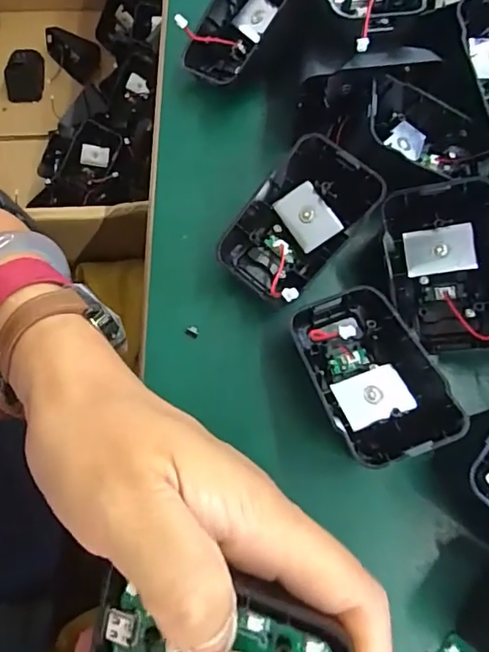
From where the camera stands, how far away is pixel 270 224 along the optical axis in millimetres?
239

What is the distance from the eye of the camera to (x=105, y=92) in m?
0.567

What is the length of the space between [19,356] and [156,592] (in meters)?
0.093

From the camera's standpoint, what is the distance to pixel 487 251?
0.228 m

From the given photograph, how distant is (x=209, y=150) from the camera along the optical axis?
0.259m

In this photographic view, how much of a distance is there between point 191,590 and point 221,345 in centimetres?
12.4

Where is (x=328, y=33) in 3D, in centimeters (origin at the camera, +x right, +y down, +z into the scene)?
(3.7, -13.3, 22.6)

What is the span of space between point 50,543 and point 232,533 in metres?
0.176

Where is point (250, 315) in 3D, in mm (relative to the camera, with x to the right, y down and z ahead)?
(1, -7, 243)

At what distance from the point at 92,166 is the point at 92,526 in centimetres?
44.4

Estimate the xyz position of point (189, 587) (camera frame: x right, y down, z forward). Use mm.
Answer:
(-14, 60, 126)

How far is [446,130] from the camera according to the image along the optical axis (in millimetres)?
249

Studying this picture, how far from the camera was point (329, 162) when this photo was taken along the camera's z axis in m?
0.221

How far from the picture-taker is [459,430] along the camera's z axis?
193mm

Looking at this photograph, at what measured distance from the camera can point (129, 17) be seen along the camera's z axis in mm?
581

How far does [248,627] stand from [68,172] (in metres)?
0.471

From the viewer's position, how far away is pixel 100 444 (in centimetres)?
14.3
